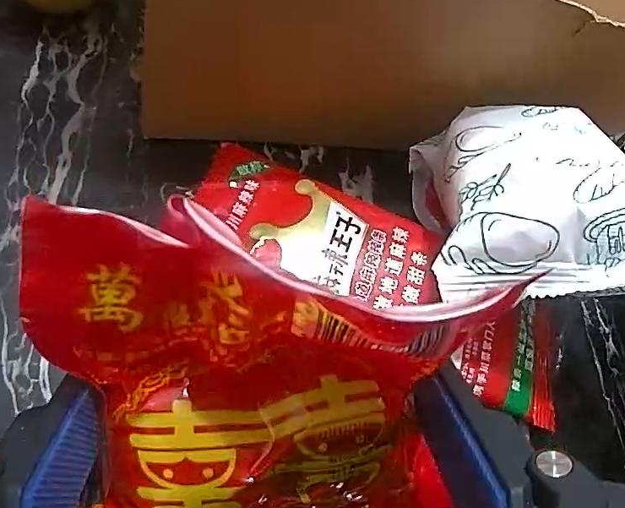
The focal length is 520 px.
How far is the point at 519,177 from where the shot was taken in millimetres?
136

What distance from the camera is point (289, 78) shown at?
16.3cm

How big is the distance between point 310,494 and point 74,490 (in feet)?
0.167

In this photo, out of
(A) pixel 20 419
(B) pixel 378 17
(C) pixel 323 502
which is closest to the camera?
(A) pixel 20 419

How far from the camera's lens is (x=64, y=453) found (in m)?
0.081

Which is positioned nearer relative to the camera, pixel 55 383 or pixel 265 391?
pixel 265 391

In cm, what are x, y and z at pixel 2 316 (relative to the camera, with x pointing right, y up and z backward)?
(-8.8, -1.9, -13.0)

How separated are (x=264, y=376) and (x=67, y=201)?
0.342ft

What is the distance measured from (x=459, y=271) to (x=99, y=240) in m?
0.088

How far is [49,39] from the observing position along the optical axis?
0.196 meters

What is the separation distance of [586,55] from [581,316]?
0.329 ft

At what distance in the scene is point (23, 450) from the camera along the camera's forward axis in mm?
75

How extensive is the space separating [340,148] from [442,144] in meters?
0.044

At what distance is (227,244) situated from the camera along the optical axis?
80mm

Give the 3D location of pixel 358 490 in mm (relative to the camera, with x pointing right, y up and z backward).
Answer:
(12, -55, -113)

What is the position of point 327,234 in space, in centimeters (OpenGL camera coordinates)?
(0.5, 0.6, -16.3)

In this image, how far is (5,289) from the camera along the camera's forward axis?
13.4 cm

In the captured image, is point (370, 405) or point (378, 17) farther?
point (378, 17)

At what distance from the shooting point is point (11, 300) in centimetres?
13.3

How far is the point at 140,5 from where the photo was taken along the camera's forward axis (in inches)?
8.78

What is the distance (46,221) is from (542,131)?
14.4 cm

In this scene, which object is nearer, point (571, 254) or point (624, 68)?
point (571, 254)

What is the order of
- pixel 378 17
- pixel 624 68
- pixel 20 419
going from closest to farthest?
1. pixel 20 419
2. pixel 378 17
3. pixel 624 68
